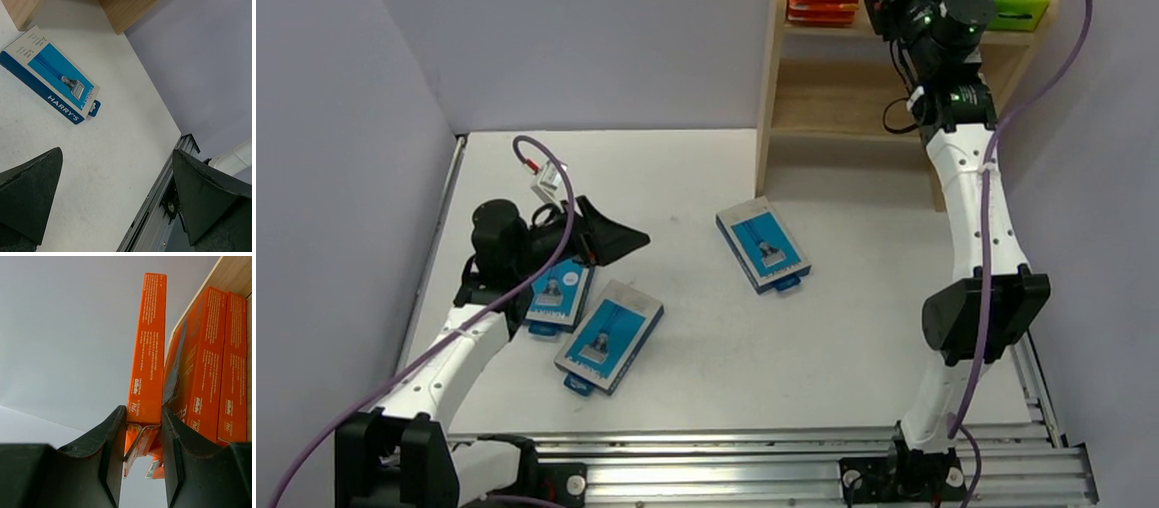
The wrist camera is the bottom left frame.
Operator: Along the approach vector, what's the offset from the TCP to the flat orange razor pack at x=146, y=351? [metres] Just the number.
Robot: 0.04
